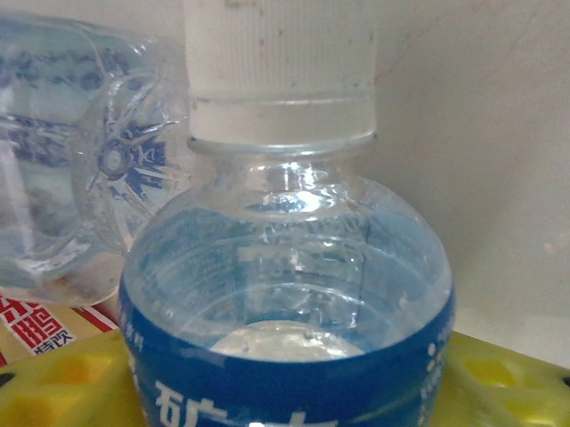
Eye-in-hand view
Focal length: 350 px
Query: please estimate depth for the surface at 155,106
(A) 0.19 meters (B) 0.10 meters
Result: B
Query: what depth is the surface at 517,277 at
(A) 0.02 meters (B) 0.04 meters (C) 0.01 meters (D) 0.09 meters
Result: D
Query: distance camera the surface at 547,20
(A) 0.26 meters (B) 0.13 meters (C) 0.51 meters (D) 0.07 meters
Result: D
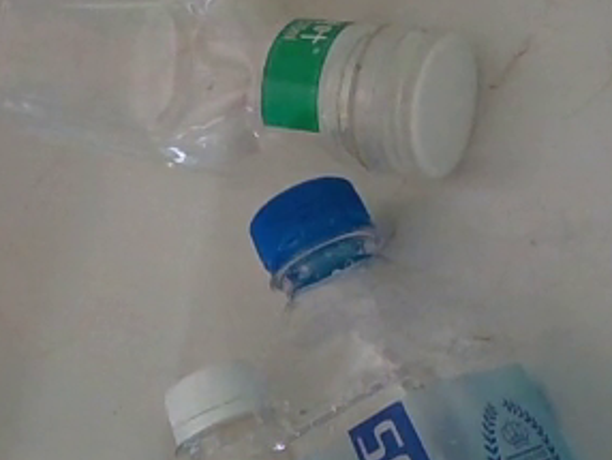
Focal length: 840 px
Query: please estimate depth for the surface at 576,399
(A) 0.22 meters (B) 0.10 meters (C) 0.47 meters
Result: A
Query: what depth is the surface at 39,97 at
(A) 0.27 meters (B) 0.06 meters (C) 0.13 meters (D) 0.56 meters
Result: A
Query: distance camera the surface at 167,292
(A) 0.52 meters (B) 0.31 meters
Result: B
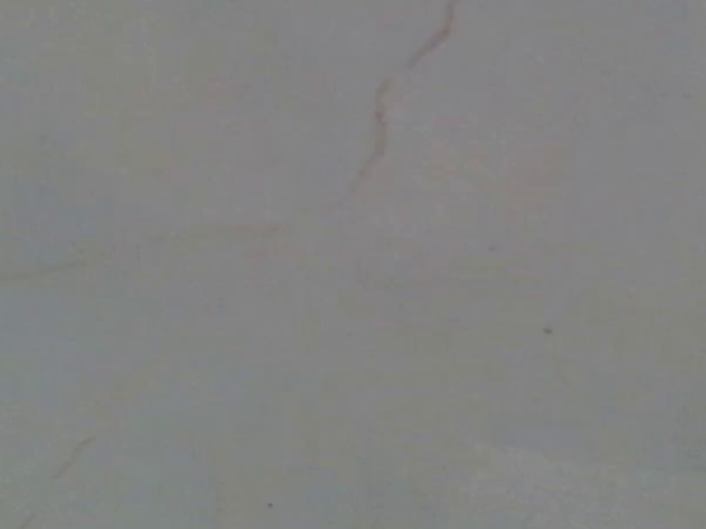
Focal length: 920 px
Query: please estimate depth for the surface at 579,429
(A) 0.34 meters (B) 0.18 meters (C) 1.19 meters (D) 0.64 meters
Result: B
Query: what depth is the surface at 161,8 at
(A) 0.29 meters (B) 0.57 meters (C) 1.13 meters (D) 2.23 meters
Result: A
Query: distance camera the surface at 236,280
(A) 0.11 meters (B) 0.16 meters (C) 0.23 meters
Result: C
